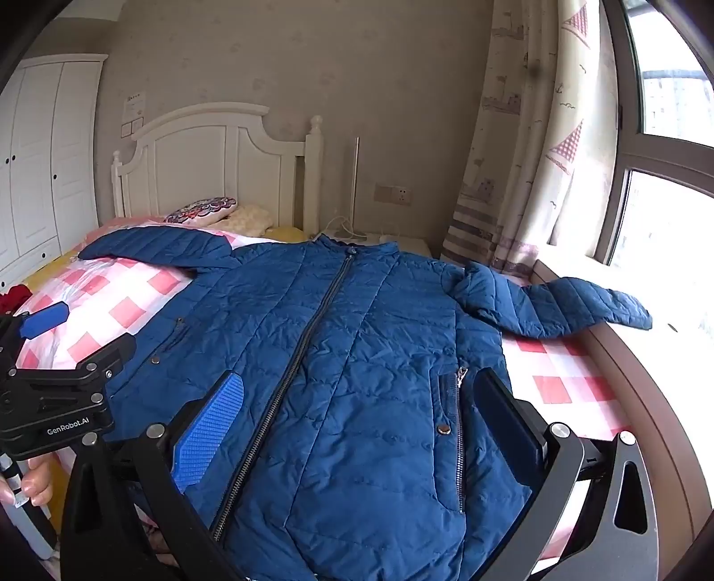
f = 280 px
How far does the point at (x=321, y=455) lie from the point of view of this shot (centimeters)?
About 18.8 centimeters.
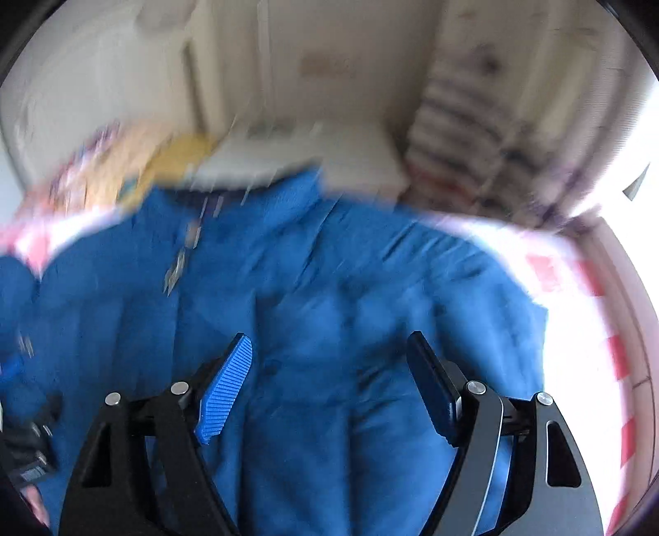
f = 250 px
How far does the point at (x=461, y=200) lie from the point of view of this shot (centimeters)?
About 52.3 centimeters.
